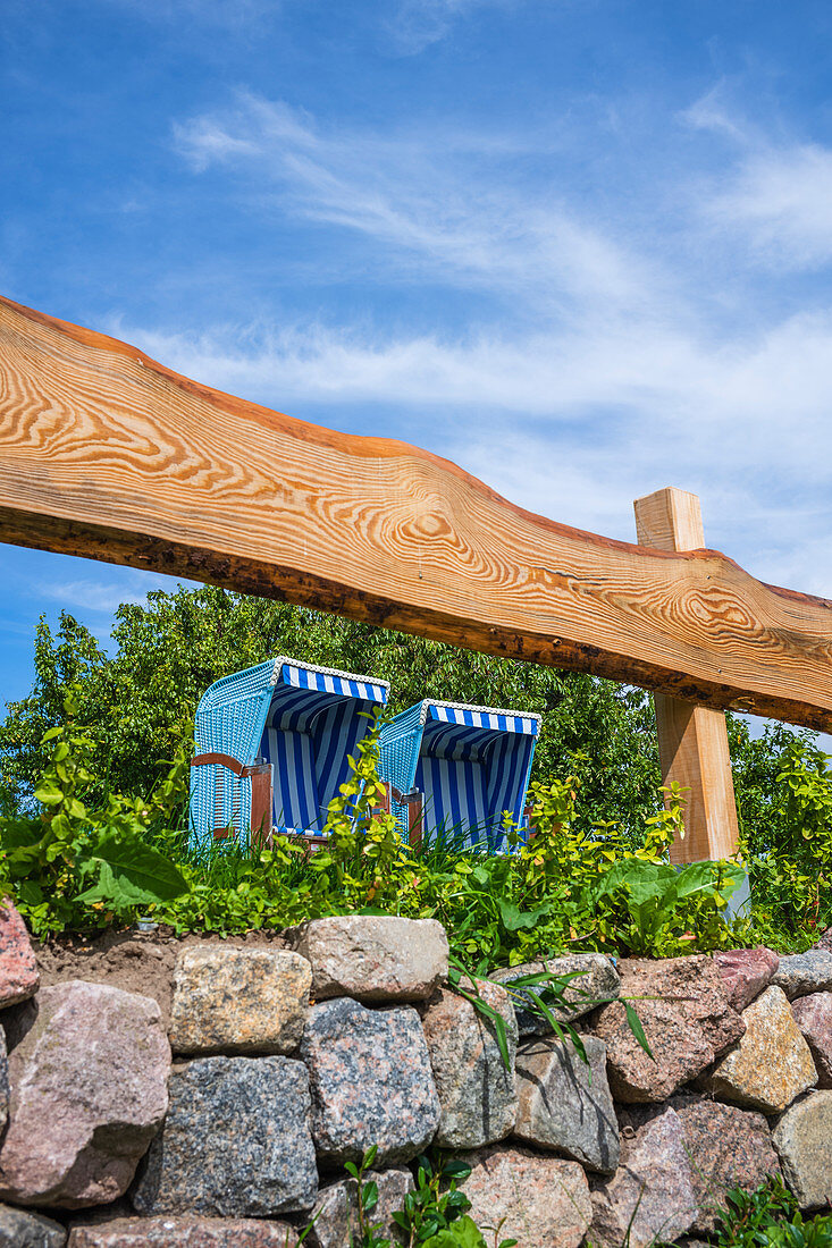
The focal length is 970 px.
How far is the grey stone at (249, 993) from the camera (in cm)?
219.7
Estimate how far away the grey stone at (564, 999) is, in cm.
276.6
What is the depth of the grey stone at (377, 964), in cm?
240.2
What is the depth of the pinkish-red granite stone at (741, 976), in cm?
315.0
